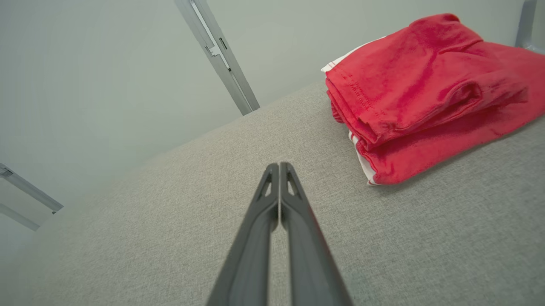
Along the camera's viewing axis, pixel <420, 147> is 181 mm out.
Along the camera's viewing axis, pixel <248, 121> is 431 mm out.
Along the camera's viewing axis, pixel <228, 114> is 780 mm out.
Along the camera's viewing axis, pixel <365, 147> is 198 mm out.
Along the camera's viewing axis, pixel <500, 219> is 143 mm out.
